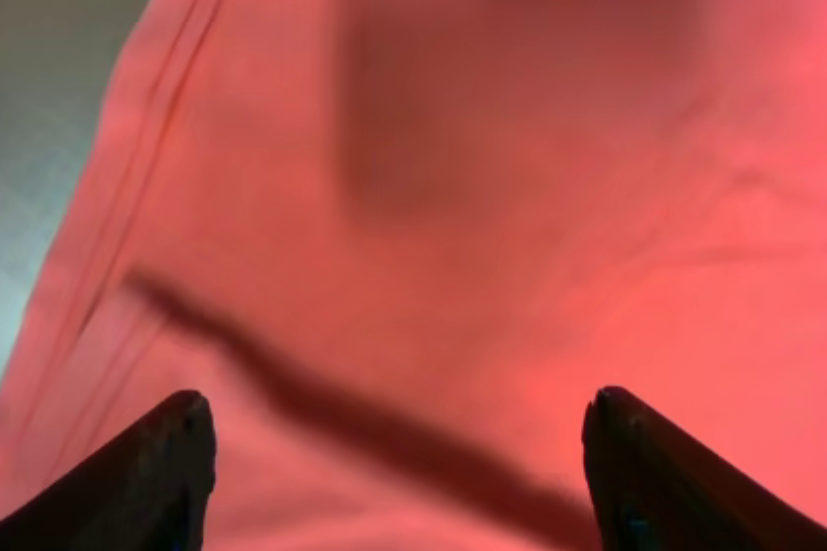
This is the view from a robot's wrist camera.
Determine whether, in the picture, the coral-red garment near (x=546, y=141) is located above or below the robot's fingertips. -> above
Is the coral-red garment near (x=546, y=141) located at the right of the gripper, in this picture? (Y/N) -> Y
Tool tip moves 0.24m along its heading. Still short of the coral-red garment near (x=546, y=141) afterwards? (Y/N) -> N
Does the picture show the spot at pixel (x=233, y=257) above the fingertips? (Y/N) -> Y
